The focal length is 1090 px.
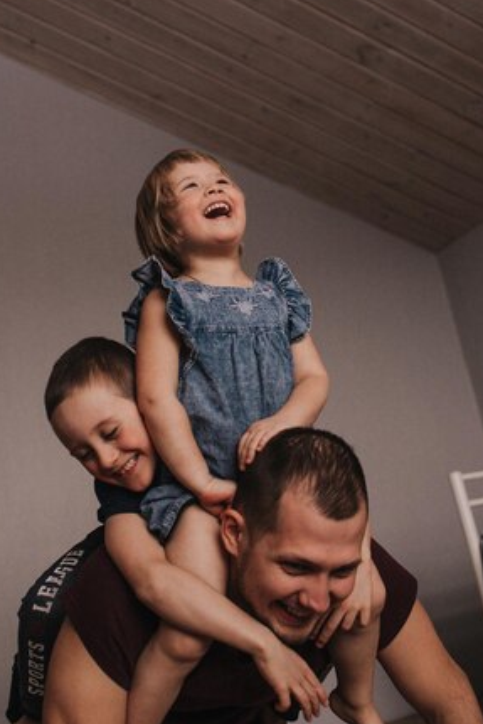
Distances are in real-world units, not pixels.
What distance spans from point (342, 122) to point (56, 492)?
5.49ft

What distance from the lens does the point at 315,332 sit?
4400mm

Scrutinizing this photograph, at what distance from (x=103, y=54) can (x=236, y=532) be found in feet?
9.59

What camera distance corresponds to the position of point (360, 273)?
181 inches

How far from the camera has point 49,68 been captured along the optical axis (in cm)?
417

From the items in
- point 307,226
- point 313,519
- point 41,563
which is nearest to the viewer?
point 313,519

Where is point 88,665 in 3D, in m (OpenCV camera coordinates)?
(-0.21, 0.41, 1.47)

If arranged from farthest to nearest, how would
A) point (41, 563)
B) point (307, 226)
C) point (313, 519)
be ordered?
point (307, 226)
point (41, 563)
point (313, 519)

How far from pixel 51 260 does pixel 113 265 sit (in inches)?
9.5

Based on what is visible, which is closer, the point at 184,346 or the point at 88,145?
the point at 184,346

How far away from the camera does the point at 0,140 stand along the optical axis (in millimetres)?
4074

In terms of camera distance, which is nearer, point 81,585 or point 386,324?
point 81,585

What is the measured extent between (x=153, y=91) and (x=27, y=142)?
524 mm

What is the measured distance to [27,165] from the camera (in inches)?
161

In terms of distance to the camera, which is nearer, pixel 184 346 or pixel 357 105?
pixel 184 346

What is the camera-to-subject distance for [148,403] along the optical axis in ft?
4.94

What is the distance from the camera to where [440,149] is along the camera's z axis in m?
3.96

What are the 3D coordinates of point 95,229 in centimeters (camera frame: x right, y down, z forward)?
(-56, -51, 414)

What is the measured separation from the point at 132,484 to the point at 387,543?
287cm

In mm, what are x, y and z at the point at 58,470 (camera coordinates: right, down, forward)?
(-644, 380, 3816)

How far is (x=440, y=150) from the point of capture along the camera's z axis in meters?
3.97

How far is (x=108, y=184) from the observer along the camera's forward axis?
166 inches

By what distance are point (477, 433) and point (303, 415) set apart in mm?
3244
